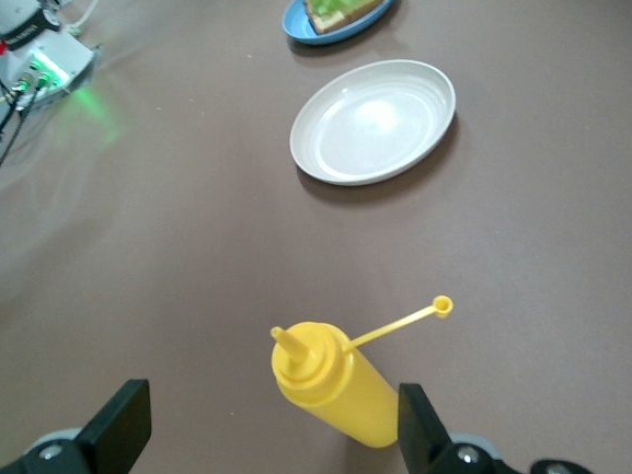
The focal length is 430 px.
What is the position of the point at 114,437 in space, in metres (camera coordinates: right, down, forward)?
(-0.058, 0.058, 0.120)

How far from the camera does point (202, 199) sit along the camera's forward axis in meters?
0.575

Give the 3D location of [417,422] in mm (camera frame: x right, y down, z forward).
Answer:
(29, 53, 122)

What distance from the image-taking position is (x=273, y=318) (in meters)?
0.428

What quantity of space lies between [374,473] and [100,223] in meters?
0.530

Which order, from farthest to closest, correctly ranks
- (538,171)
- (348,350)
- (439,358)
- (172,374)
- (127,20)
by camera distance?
(127,20)
(172,374)
(538,171)
(439,358)
(348,350)

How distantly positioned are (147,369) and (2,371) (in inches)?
9.55

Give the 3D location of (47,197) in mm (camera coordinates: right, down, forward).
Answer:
(-484, -71, 747)

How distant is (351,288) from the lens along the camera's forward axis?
1.353 feet

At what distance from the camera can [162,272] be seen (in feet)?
1.725

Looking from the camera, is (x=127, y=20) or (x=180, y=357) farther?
(x=127, y=20)

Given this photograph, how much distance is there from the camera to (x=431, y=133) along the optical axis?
471 millimetres

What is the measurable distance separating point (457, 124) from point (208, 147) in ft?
1.179

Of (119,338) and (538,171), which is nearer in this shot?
(538,171)

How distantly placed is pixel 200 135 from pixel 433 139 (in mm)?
379

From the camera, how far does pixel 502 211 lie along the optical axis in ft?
1.301

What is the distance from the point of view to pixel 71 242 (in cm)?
63.9

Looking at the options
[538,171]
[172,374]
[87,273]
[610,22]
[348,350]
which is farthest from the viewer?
[87,273]

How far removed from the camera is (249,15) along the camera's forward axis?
843mm

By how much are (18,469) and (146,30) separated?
1134 mm

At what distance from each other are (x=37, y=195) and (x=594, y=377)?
0.869 metres

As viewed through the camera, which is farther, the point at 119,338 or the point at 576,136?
the point at 119,338

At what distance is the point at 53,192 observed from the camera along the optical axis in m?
0.750
